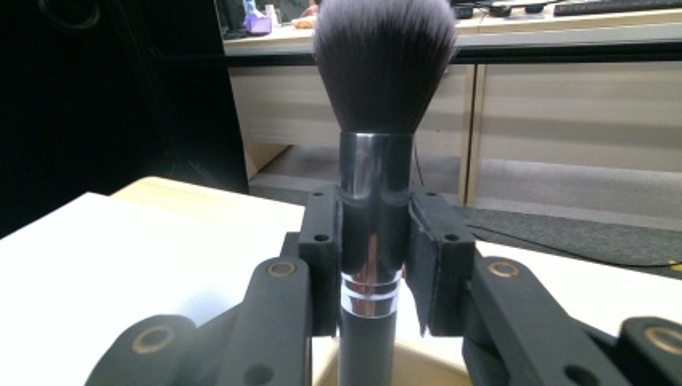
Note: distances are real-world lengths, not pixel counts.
From the spot at (592, 177) to the spot at (330, 124) it is 1.22m.
The estimated depth of the spot at (578, 111) from the camera is 1.18m.
From where the picture was taken, the spot at (592, 177) is about 1.58m away.
From the viewpoint of this photo, the spot at (129, 106) is 1.40m away.
The camera is separated from the spot at (380, 319) by 0.08m.
The depth gap between the spot at (459, 76) and the farther spot at (330, 124) is 0.32m.
